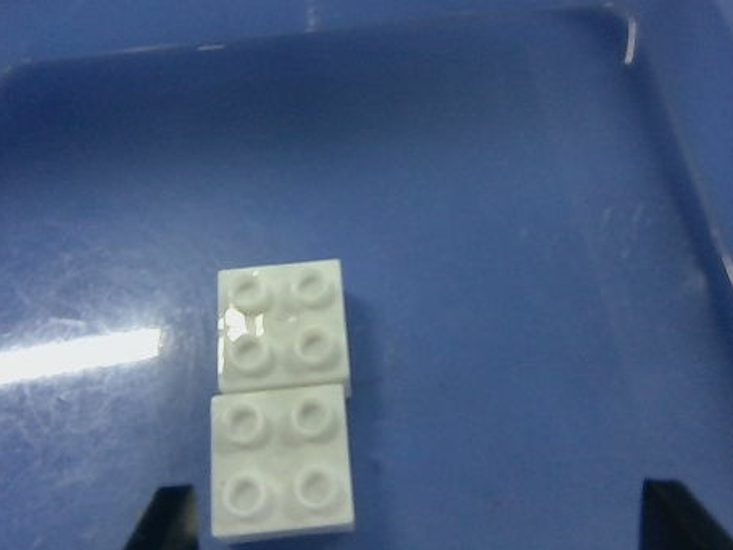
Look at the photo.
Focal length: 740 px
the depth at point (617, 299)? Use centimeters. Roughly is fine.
21 cm.
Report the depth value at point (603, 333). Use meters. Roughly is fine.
0.21 m.
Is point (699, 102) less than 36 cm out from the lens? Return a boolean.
True
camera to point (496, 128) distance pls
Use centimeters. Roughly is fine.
24 cm.
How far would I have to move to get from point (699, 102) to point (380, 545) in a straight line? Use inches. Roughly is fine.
6 in.
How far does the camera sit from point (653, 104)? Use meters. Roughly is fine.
0.24 m.
